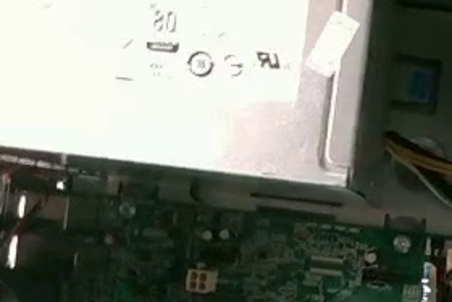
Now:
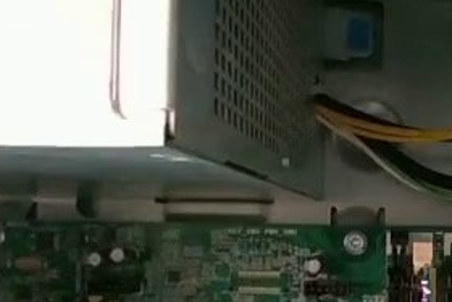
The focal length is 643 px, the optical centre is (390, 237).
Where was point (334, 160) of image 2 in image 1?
[392, 179]
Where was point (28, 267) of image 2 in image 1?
[151, 236]
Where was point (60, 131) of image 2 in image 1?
[289, 172]
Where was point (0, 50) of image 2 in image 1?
[260, 124]
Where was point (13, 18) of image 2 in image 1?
[269, 108]
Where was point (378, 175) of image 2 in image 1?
[424, 194]
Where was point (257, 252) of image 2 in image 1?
[327, 243]
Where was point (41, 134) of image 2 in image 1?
[278, 173]
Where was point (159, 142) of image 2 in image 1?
[343, 185]
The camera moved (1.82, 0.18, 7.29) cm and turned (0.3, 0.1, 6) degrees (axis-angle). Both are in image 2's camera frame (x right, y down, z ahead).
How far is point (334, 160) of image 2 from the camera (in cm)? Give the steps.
Match in image 1: (392, 179)
Lens distortion: small
Without the rotation = (392, 179) rotated by (-0.3, -0.1, -6) degrees = (385, 183)
Shift in x = 385 - 334 = 51 px
Pixels from centre = 385 - 390 = -5 px
Depth = (focal length * move right - pixels from centre * move ahead) / shift = (643 * 1.82 - (-5) * 7.29) / 51 = (1170.26 - (-36.45)) / 51 = 1206.71 / 51 = 23.7 cm
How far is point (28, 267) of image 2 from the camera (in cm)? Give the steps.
Match in image 1: (151, 236)
Lens distortion: small
Without the rotation = (151, 236) rotated by (-0.3, -0.1, -6) degrees = (151, 264)
Shift in x = 151 - 28 = 123 px
Pixels from centre = 151 - 390 = -239 px
Depth = (focal length * move right - pixels from centre * move ahead) / shift = (643 * 1.82 - (-239) * 7.29) / 123 = (1170.26 - (-1742.31)) / 123 = 2912.57 / 123 = 23.7 cm
